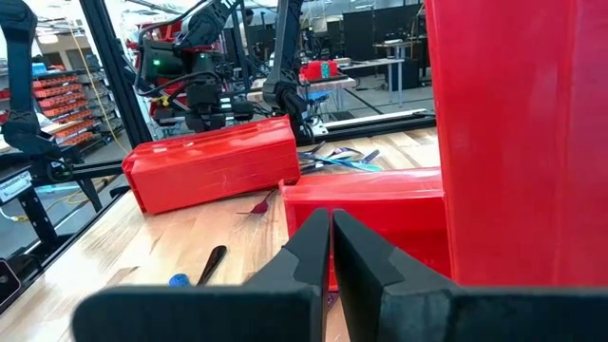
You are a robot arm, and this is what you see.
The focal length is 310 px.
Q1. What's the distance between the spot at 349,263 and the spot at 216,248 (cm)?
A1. 35.9

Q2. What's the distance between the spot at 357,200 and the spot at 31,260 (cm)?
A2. 44.1

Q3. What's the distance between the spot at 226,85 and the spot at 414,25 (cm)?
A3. 410.1

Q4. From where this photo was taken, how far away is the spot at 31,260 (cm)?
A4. 41.0

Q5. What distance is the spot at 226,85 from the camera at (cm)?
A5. 61.1

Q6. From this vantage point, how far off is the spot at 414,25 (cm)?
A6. 398.3

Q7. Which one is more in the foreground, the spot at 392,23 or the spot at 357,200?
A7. spot at 357,200

